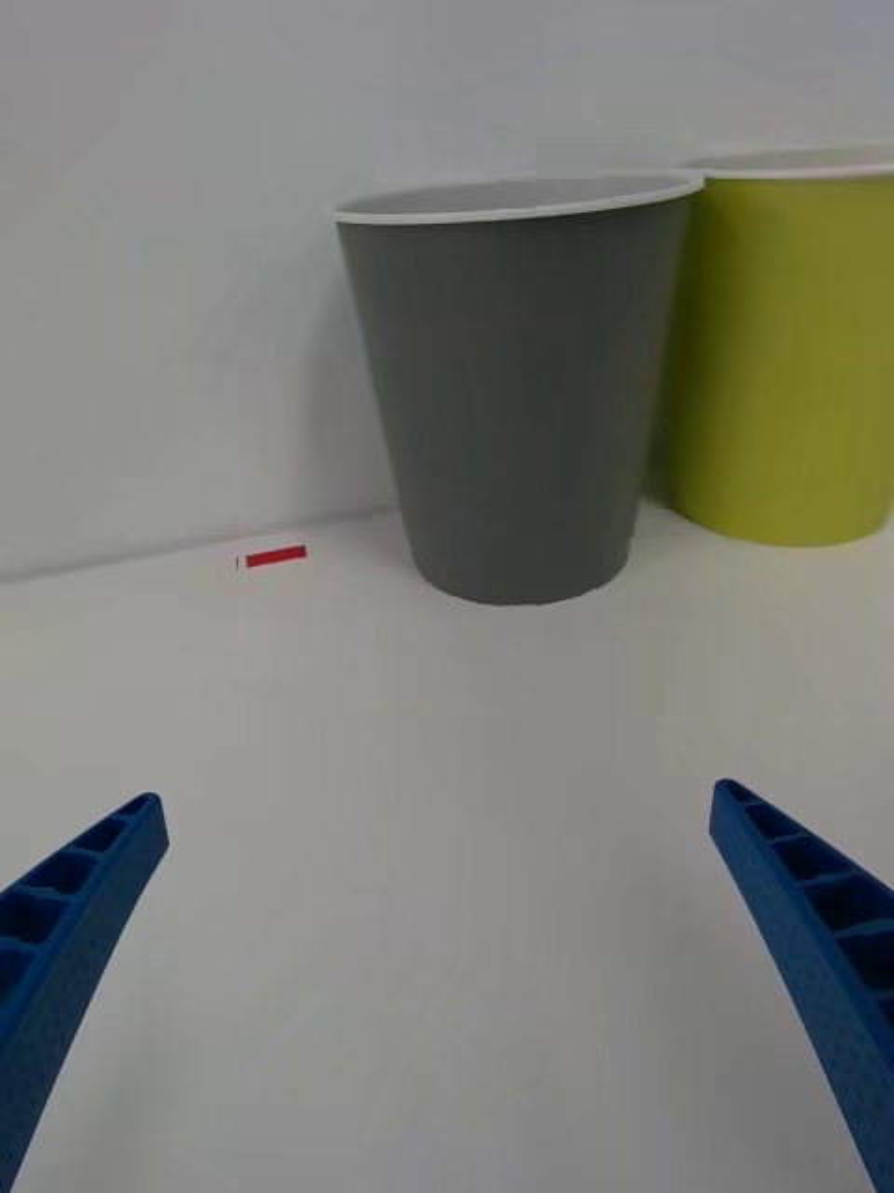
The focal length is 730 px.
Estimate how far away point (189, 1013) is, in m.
0.260
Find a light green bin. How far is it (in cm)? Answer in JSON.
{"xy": [790, 353], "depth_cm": 43.1}
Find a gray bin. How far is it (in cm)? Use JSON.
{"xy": [513, 412], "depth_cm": 39.1}
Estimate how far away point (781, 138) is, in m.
0.523
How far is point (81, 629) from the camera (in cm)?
48.2
